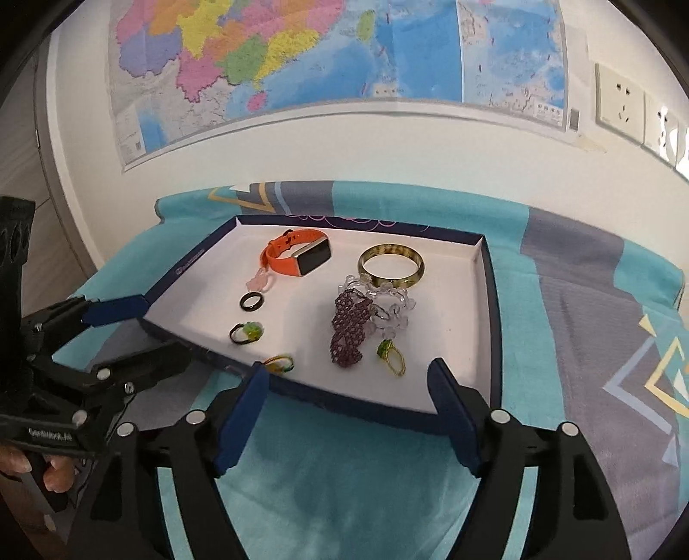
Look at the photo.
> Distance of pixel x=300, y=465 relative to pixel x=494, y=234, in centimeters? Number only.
30.9
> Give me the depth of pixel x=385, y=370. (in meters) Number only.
0.167
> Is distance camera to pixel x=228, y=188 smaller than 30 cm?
No
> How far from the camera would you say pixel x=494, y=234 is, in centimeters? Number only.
28.1
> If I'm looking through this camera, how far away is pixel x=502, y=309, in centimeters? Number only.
19.6
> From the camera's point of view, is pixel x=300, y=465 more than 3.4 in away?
Yes
